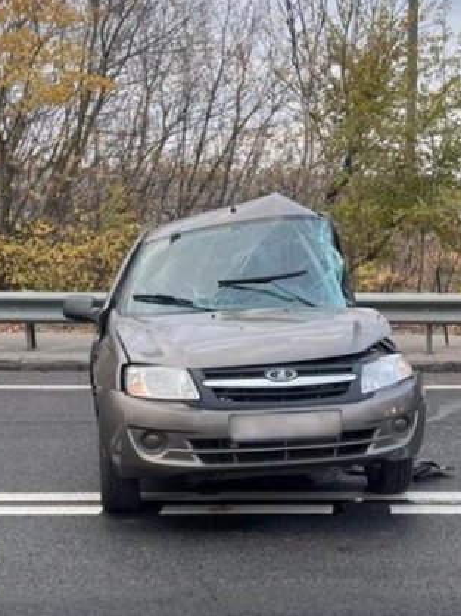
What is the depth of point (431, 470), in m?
5.176
